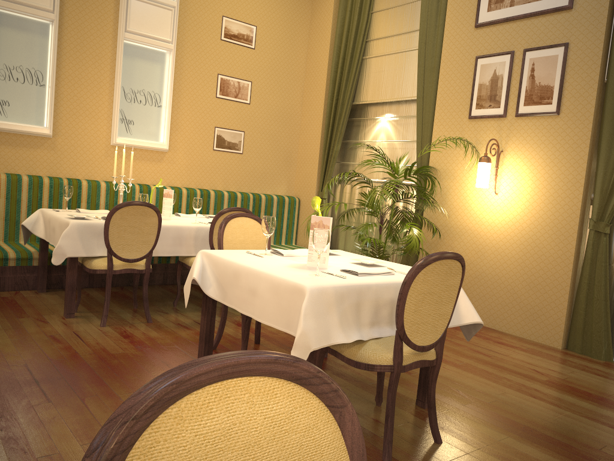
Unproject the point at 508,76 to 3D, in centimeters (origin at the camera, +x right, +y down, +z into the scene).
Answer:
(190, -145, 501)

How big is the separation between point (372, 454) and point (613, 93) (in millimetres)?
3597

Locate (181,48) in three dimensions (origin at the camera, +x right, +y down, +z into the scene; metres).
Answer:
(-1.49, -2.15, 6.29)

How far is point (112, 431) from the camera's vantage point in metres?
0.57

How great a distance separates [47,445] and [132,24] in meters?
4.88

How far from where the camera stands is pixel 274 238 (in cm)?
724

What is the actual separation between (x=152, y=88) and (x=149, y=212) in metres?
2.72

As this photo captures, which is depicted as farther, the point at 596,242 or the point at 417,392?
the point at 596,242

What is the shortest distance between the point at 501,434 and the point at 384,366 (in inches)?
35.0

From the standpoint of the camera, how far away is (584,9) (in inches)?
177

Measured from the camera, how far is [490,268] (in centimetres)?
513

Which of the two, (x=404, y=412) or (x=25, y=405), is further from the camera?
(x=404, y=412)

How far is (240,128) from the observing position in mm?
6919

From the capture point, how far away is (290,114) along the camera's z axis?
24.2ft

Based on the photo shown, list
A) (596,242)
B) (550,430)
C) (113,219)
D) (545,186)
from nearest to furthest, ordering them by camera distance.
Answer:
1. (550,430)
2. (113,219)
3. (596,242)
4. (545,186)

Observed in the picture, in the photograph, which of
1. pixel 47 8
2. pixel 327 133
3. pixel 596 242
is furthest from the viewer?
pixel 327 133

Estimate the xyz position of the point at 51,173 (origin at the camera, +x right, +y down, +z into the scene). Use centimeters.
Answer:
(-268, -60, 558)

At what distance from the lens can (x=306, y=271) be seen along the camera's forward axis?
2693mm

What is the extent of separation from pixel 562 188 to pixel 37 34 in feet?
17.3

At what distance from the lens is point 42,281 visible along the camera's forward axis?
4793 millimetres

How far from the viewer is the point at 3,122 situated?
5.20 m

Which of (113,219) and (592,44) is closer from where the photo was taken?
(113,219)

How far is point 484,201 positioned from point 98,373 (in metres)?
3.79
